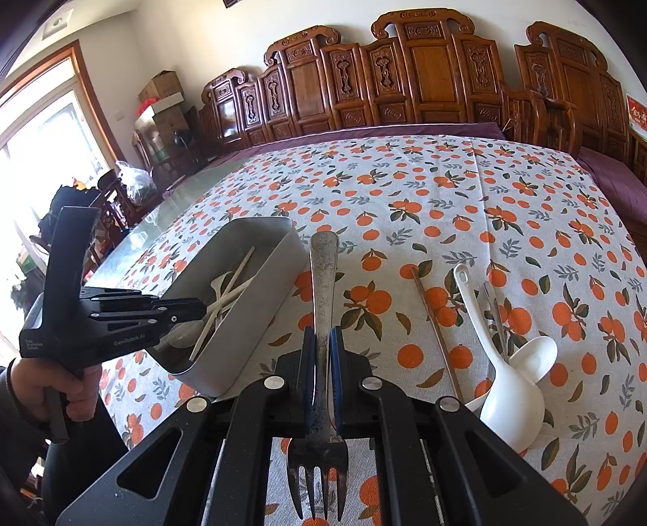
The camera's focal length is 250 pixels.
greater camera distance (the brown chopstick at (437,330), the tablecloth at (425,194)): the tablecloth
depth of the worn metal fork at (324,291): 14.1 cm
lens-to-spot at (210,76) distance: 134.4 cm
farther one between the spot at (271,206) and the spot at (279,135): the spot at (279,135)
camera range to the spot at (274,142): 139.1 cm
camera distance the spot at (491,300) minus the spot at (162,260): -25.5 cm
